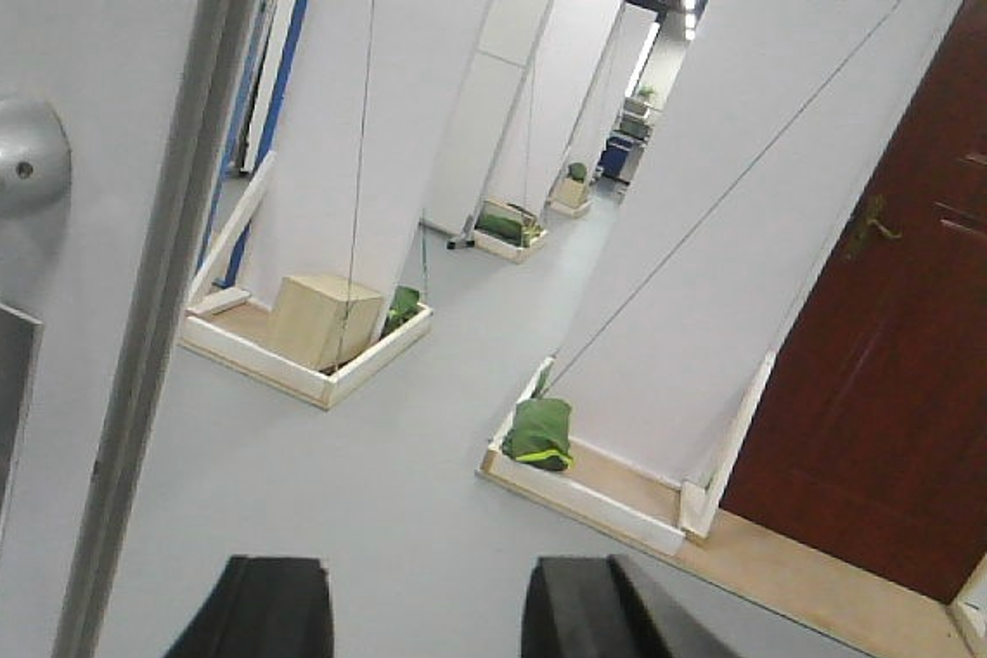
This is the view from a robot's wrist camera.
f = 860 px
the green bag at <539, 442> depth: 2.5 meters
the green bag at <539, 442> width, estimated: 0.2 meters
